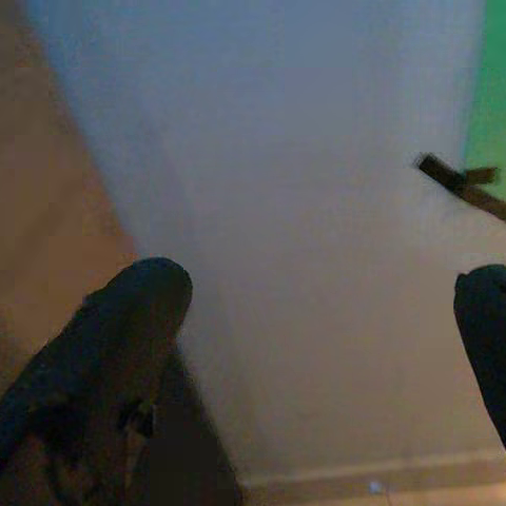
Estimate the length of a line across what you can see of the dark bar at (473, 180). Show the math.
True size ≈ 3.4 cm
Edge pixels: (464, 200), (481, 167)
Size in the image = √((481 - 464)² + (200 - 167)²) = 37 px
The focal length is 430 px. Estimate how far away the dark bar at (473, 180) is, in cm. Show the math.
Depth = focal length × true size / size in the image = 430 × 3.4 / 37 = 39.5 cm
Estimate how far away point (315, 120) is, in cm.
35.7
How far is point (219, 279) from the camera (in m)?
0.457
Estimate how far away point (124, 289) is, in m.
0.080
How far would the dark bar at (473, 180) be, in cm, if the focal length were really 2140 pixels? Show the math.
Depth = focal length × true size / size in the image = 2140 × 3.4 / 37 = 196.6 cm
